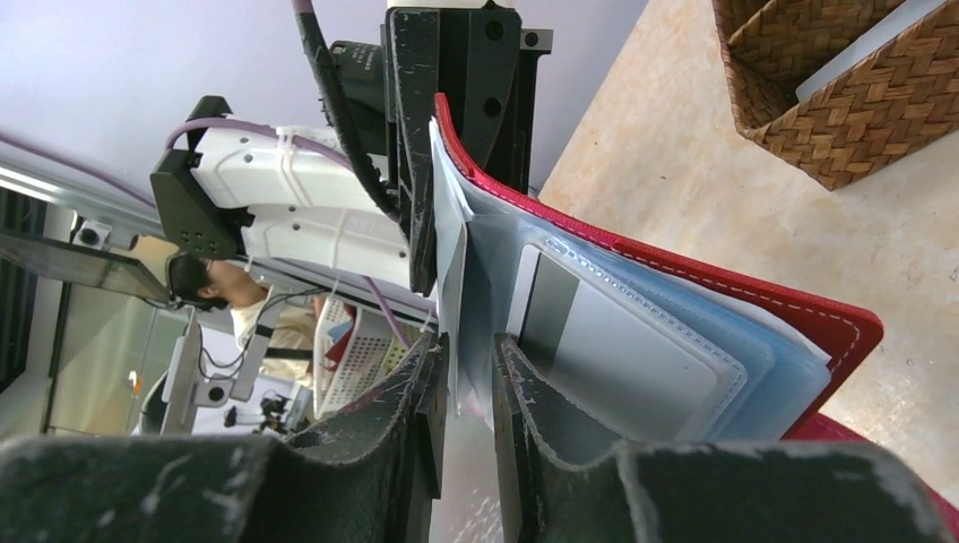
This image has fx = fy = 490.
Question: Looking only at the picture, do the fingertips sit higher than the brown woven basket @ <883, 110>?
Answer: No.

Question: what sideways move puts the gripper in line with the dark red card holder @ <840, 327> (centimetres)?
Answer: Right: 7.7 cm.

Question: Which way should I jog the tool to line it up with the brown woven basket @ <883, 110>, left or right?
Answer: Right.

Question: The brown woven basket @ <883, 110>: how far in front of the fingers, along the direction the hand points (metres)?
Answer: About 0.142 m.

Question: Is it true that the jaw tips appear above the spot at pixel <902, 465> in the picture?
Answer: Yes.

